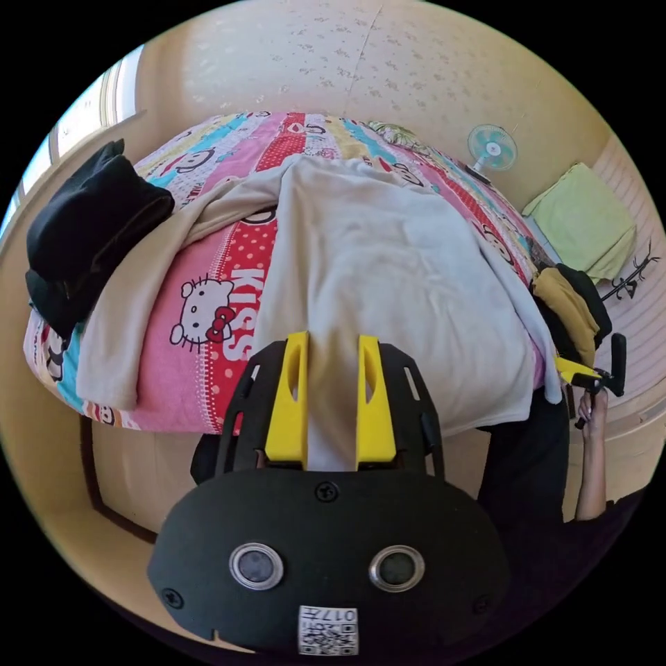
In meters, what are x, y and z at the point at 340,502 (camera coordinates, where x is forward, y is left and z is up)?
(0.043, -0.001, -0.045)

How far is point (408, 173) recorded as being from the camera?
497 mm

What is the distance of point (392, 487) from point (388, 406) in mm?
36

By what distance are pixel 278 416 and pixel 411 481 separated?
54 mm

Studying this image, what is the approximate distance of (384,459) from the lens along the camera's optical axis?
61 mm

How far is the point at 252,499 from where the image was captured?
0.042m

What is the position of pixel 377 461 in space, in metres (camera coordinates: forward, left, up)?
(0.061, -0.015, -0.043)

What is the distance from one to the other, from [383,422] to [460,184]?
1.147 meters

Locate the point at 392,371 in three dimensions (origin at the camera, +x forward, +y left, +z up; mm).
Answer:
(96, -29, -16)

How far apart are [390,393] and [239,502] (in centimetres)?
7.2

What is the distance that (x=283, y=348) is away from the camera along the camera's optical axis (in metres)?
0.108

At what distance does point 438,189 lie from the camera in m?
0.513

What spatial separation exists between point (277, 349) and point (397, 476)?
8.6 centimetres

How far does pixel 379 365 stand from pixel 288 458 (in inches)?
2.41

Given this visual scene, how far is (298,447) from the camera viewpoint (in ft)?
0.208

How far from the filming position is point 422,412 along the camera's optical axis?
0.076m

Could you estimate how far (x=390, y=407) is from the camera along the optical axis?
7.8 cm

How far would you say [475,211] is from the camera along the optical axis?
1.737 ft
